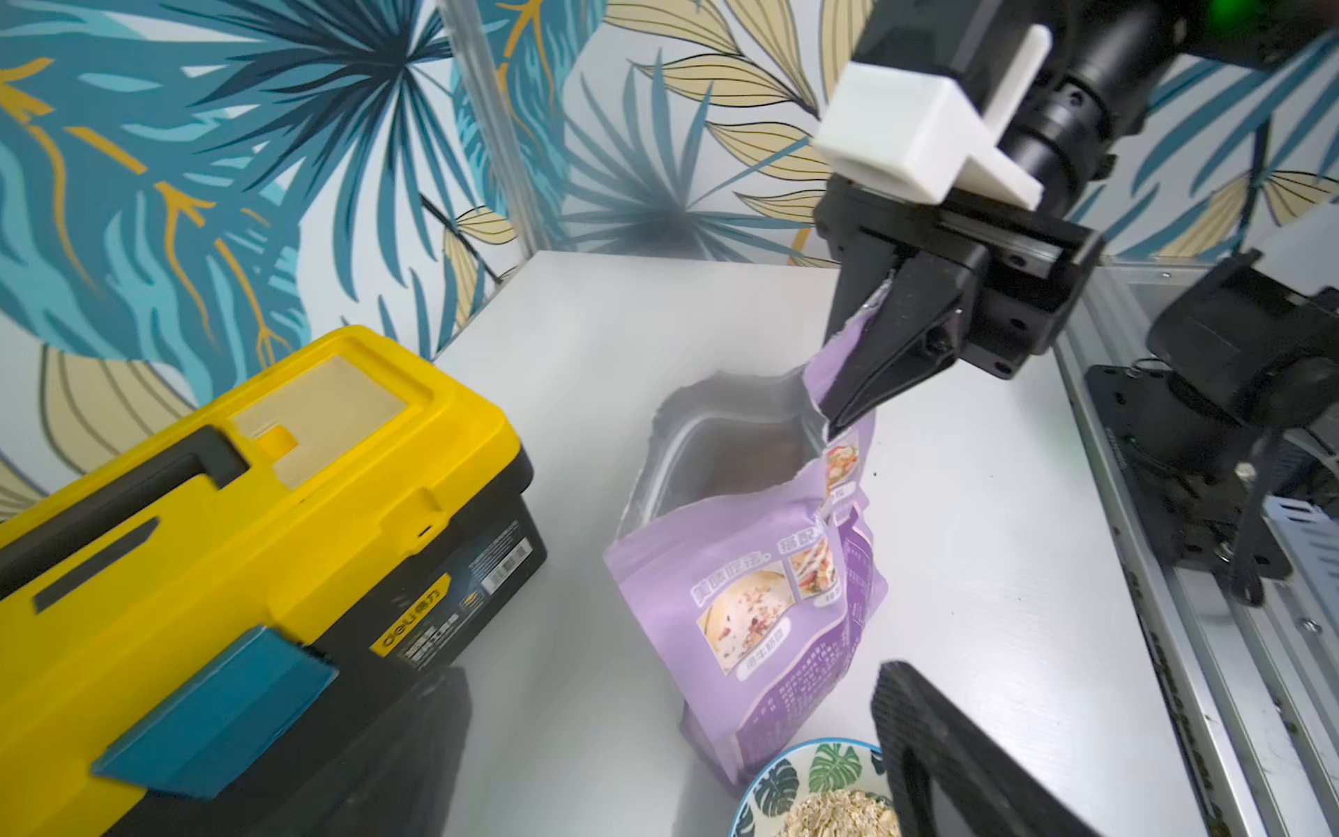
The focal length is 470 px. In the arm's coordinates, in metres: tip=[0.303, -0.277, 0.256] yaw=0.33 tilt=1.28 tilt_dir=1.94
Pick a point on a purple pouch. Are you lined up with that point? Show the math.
Purple pouch: pixel (741, 556)
Where the gripper would land if lowered vertically: below the image
Offset right in the image: about 0.020 m
Offset up in the image: about 0.058 m
Image right, in the arm's axes = (cos(yaw), sin(yaw)) = (cos(0.33), sin(0.33)) = (0.946, 0.324)
Image up, in the arm's axes = (-sin(yaw), cos(yaw)) = (-0.324, 0.946)
Move = offset right * image right + offset up * image up = 0.020 * (0.946, 0.324) + 0.058 * (-0.324, 0.946) = (0.000, 0.061) m
Target = tip + move = (0.303, -0.277) + (0.000, 0.061) = (0.303, -0.216) m
Distance to move = sqrt(0.000^2 + 0.061^2) = 0.061 m
Lined up (within 0.02 m)? 0.061 >= 0.02, so no
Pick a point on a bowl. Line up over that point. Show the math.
Bowl: pixel (820, 765)
Where the gripper would land if lowered vertically: below the image
Offset right in the image: about 0.055 m
Offset up in the image: about 0.025 m
Image right, in the arm's axes = (cos(yaw), sin(yaw)) = (cos(0.33), sin(0.33)) = (0.946, 0.324)
Image up, in the arm's axes = (-sin(yaw), cos(yaw)) = (-0.324, 0.946)
Move = offset right * image right + offset up * image up = 0.055 * (0.946, 0.324) + 0.025 * (-0.324, 0.946) = (0.044, 0.041) m
Target = tip + move = (0.303, -0.277) + (0.044, 0.041) = (0.347, -0.236) m
Distance to move = sqrt(0.044^2 + 0.041^2) = 0.060 m
Lined up before moving (within 0.02 m)? 0.060 >= 0.02, so no
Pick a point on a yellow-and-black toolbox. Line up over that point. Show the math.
Yellow-and-black toolbox: pixel (272, 570)
Where the gripper would land if lowered vertically: below the image
Offset right in the image: about -0.196 m
Offset up in the image: about 0.077 m
Image right, in the arm's axes = (cos(yaw), sin(yaw)) = (cos(0.33), sin(0.33)) = (0.946, 0.324)
Image up, in the arm's axes = (-sin(yaw), cos(yaw)) = (-0.324, 0.946)
Move = offset right * image right + offset up * image up = -0.196 * (0.946, 0.324) + 0.077 * (-0.324, 0.946) = (-0.210, 0.009) m
Target = tip + move = (0.303, -0.277) + (-0.210, 0.009) = (0.093, -0.268) m
Distance to move = sqrt((-0.210)^2 + 0.009^2) = 0.210 m
Lined up before moving (within 0.02 m)? 0.210 >= 0.02, so no
